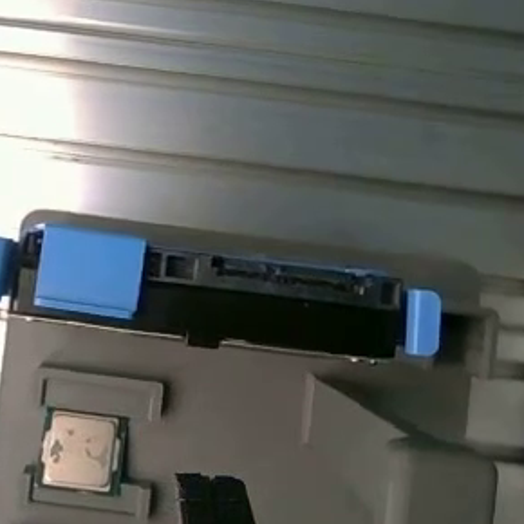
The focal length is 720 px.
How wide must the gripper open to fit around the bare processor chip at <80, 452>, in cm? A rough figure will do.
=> about 4 cm
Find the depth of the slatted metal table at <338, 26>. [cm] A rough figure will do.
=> about 35 cm
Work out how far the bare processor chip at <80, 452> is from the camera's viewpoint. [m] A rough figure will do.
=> about 0.32 m
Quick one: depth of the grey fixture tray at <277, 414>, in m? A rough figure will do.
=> about 0.33 m
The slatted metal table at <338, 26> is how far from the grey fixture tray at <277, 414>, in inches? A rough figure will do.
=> about 7 in
